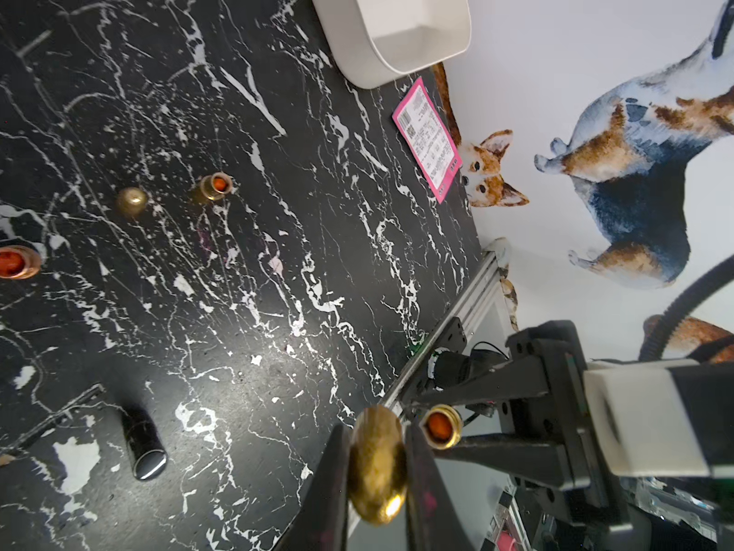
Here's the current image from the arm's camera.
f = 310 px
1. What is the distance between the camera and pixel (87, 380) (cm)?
25.4
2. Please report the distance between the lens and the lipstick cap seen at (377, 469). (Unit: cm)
7.8
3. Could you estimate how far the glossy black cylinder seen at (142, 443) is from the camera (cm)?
22.7
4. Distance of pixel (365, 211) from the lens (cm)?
43.6
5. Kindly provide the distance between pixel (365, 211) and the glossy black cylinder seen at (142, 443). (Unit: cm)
32.6
